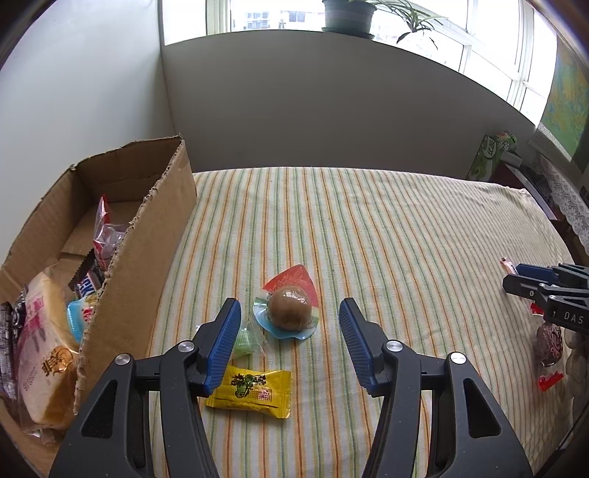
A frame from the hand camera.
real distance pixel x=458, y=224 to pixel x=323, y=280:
171 millimetres
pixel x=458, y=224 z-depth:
194 millimetres
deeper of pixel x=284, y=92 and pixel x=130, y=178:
pixel x=284, y=92
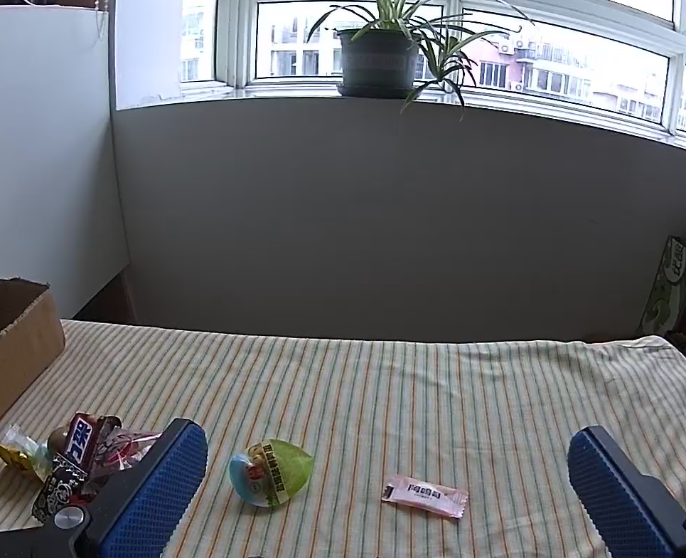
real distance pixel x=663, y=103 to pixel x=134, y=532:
1847 millimetres
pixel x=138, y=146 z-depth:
735 millimetres
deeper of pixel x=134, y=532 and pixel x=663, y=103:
pixel x=663, y=103
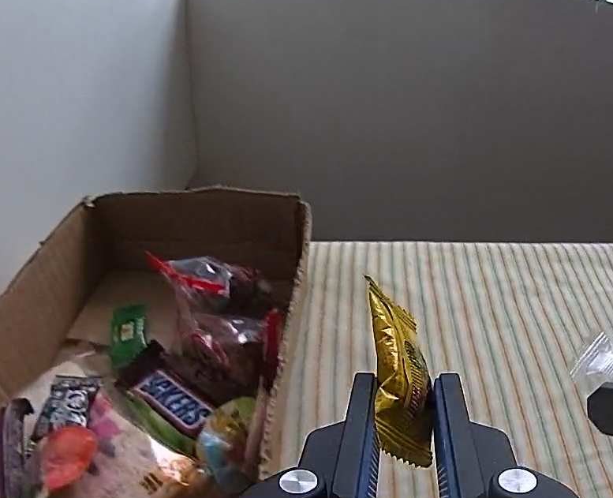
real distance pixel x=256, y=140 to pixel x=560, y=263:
541 millimetres
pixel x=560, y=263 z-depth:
333 millimetres
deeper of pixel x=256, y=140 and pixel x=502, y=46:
pixel x=256, y=140
